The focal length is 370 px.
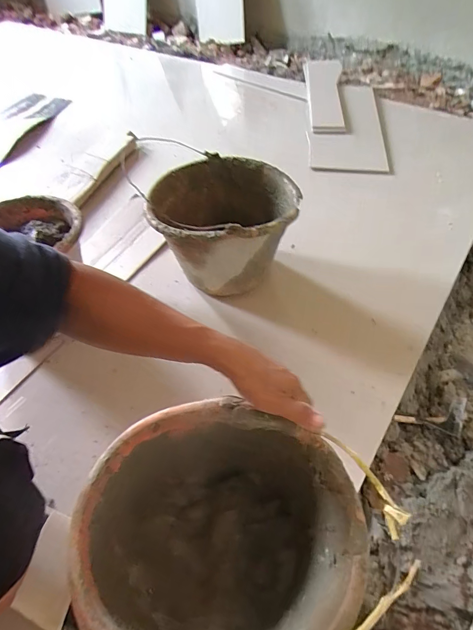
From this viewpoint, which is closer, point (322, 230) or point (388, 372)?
point (388, 372)

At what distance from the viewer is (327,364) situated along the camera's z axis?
0.68 meters

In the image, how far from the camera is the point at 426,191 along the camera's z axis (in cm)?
102.5

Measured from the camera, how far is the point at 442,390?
2.283 feet

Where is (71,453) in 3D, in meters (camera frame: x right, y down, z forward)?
(-0.270, 0.227, 0.600)

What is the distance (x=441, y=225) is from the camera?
94.9 cm

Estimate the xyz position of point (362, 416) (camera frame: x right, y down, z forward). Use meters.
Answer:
(0.216, 0.175, 0.629)

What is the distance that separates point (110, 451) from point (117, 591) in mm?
145

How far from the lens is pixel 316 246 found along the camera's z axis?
1.06m

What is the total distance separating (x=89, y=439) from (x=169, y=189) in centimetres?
49.9

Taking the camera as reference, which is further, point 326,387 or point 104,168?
point 104,168

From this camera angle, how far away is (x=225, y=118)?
6.137ft

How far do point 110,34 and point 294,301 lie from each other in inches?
93.68

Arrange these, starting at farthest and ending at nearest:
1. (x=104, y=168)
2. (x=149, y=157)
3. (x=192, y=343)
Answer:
1. (x=149, y=157)
2. (x=104, y=168)
3. (x=192, y=343)

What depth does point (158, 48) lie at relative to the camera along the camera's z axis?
2037mm

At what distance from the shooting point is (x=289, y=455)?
1.560 ft

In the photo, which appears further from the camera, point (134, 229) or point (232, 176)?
point (134, 229)

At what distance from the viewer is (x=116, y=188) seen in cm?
98.4

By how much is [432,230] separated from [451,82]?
1071 mm

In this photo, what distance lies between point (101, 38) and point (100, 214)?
199.1cm

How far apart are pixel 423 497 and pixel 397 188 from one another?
2.691 ft

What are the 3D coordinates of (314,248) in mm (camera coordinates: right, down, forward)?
(226, -191, 1054)

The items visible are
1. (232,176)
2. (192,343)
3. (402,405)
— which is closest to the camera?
(192,343)
